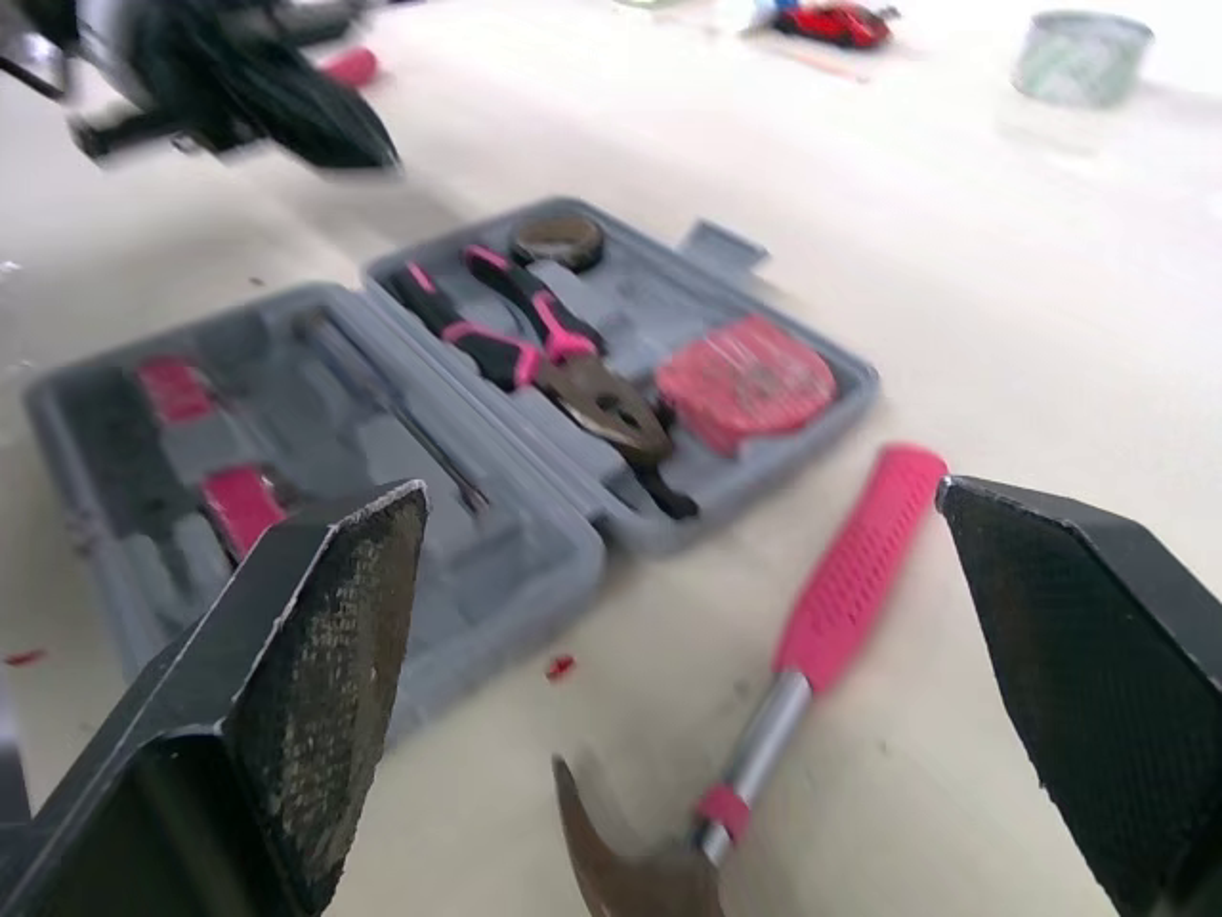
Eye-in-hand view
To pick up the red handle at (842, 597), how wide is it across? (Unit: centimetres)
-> 2.0 cm
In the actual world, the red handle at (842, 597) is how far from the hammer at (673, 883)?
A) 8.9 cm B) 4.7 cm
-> A)
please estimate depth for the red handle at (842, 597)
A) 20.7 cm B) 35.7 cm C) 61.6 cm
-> A)
